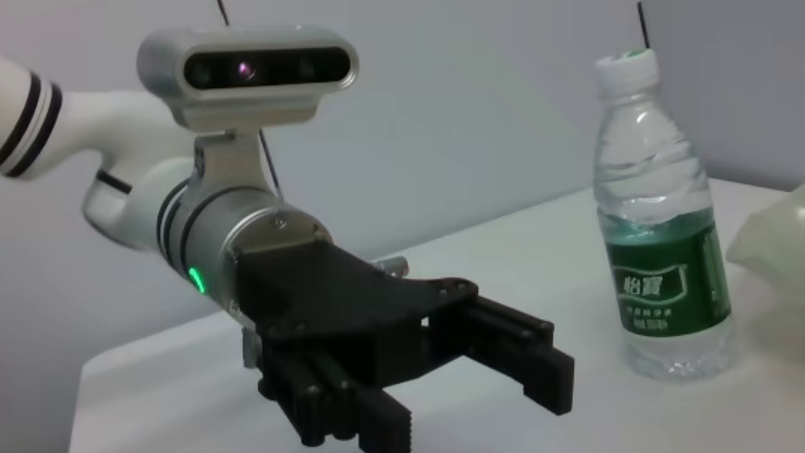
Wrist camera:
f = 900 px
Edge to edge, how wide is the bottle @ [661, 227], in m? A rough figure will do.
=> 0.06 metres
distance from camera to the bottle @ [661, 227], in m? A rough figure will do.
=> 0.47 metres
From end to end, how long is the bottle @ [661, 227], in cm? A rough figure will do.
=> 18 centimetres
